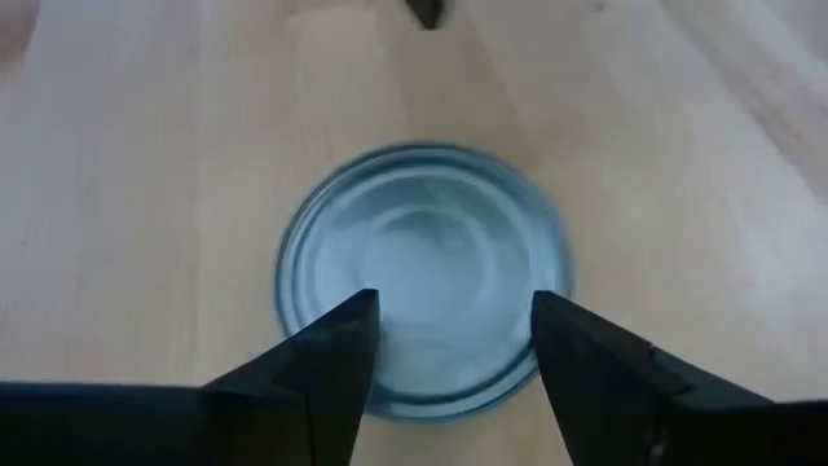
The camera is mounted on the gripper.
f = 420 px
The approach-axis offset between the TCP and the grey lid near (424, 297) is 0.8 cm.
